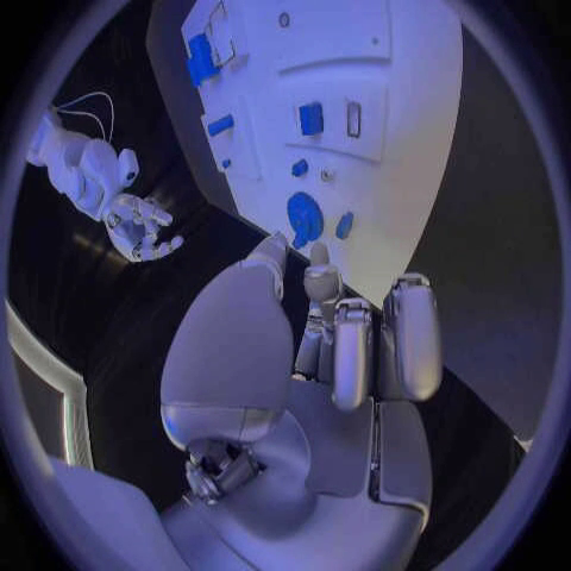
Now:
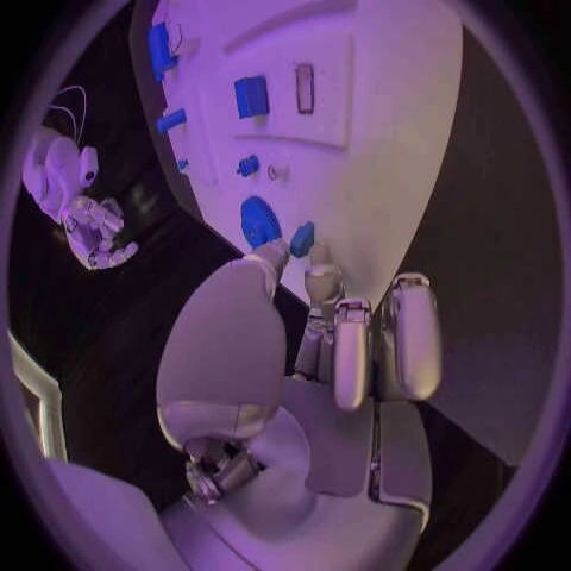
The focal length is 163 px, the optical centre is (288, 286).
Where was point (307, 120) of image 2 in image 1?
[354, 141]
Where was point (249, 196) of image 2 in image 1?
[296, 192]
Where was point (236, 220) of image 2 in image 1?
[282, 212]
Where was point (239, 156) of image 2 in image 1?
[290, 160]
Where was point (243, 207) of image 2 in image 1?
[290, 201]
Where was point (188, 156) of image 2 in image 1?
[231, 156]
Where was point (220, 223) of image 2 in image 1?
[260, 215]
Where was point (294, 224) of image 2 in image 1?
[337, 214]
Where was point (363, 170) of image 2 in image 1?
[392, 178]
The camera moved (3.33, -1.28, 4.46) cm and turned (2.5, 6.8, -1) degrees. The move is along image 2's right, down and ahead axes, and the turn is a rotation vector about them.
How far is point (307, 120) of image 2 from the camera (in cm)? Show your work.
Match in image 1: (354, 141)
Lens distortion: too large to triangulate
Depth by eye: about 8.3 cm
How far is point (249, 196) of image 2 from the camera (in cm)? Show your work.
Match in image 1: (296, 192)
Lens distortion: too large to triangulate
Depth by eye: about 18.4 cm
